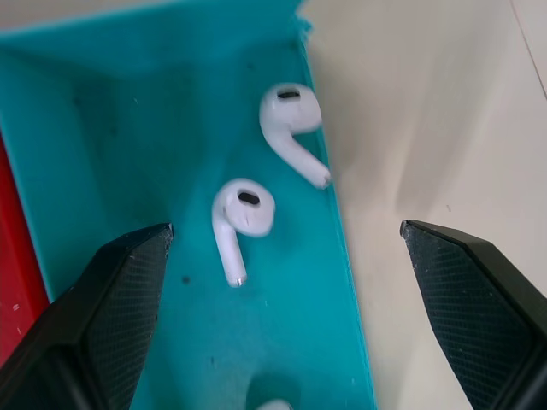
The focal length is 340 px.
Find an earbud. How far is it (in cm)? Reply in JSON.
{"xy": [244, 207], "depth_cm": 10.5}
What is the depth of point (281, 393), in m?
0.13
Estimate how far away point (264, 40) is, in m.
0.12
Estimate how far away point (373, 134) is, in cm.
13.0
